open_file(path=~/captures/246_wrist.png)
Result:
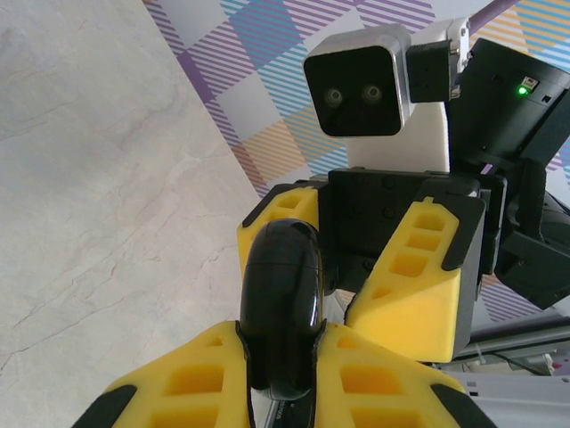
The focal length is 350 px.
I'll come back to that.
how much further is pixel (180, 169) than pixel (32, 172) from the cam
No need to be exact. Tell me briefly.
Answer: 16 cm.
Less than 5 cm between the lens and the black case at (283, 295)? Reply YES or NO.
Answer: NO
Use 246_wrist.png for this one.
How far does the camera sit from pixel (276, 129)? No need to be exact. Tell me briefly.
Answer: Roughly 61 cm.
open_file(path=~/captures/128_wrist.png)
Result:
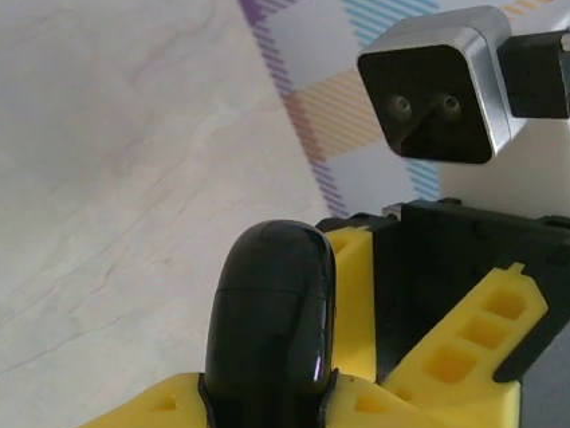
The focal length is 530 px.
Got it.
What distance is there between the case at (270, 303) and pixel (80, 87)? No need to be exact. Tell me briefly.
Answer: About 27 cm, straight-line.
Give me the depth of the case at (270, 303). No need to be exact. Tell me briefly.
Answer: That's 8 cm.
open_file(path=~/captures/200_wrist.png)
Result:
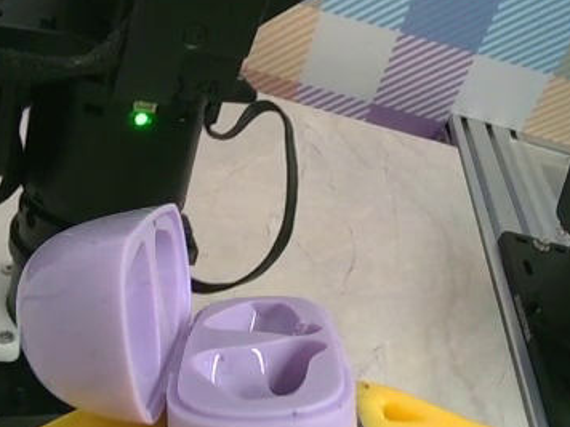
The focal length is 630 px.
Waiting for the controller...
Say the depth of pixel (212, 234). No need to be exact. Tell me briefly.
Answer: Its depth is about 46 cm.
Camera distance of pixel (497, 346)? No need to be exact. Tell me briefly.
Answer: Maybe 45 cm.
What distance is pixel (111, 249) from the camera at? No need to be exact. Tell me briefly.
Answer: 6 cm from the camera.
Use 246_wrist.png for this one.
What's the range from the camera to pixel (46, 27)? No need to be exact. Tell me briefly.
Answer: It's roughly 33 cm from the lens.
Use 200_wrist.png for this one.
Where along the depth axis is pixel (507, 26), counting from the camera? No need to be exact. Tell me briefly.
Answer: Looks like 66 cm.
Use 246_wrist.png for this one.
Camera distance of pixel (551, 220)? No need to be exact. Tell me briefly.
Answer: That's 22 cm.
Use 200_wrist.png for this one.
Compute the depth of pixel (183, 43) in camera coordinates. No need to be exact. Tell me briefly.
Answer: Pixel (183, 43) sits about 15 cm away.
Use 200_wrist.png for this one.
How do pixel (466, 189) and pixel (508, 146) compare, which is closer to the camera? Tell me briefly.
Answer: That's pixel (466, 189).
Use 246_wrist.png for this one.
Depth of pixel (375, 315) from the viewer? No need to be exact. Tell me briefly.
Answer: Roughly 11 cm from the viewpoint.
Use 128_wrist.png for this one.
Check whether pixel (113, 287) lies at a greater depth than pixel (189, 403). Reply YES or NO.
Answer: YES
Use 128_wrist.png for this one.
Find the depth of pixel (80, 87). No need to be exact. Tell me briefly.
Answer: Depth: 31 cm.
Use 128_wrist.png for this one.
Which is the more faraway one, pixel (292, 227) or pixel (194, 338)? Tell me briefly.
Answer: Probably pixel (194, 338).
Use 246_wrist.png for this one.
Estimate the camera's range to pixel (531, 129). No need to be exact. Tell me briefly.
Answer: 20 cm or so.
